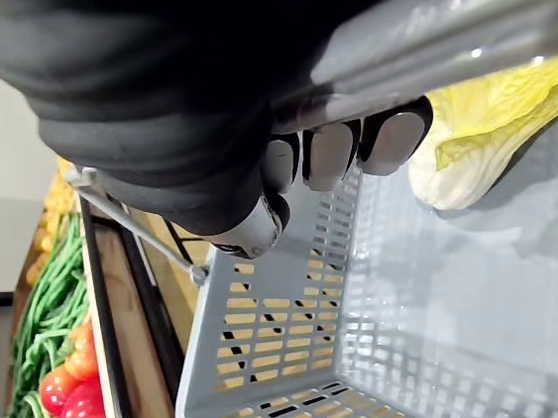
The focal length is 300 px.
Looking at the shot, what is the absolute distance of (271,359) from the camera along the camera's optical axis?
294 millimetres

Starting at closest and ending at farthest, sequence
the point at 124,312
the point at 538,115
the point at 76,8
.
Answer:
1. the point at 76,8
2. the point at 538,115
3. the point at 124,312

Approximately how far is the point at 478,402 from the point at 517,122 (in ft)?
0.708

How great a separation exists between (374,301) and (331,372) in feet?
0.305

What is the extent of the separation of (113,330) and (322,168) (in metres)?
0.489

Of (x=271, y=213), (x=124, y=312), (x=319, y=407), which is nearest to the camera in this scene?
(x=271, y=213)

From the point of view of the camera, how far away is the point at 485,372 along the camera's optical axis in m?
0.240

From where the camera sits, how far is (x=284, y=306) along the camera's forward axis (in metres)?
0.311

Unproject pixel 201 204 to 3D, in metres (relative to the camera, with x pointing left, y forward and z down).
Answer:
(0.018, 0.071, -0.001)

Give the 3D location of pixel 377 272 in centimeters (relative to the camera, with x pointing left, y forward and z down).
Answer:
(-10.5, 32.3, 6.9)

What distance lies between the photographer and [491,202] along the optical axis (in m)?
0.252

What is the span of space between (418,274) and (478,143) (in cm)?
13.1

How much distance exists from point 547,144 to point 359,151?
0.212m

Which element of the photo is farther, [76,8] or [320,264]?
[320,264]

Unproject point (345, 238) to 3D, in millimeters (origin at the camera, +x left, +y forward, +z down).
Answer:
(-77, 348, 34)

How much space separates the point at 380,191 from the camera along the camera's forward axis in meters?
0.332

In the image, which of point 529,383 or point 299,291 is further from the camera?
point 299,291

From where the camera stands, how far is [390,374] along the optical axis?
0.944ft

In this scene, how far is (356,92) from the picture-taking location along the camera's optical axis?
65 millimetres

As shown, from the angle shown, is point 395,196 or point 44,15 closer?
point 44,15

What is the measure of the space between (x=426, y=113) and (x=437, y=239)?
0.226 meters

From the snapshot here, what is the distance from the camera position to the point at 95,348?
1.421 ft

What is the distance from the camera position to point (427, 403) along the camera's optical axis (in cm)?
26.1
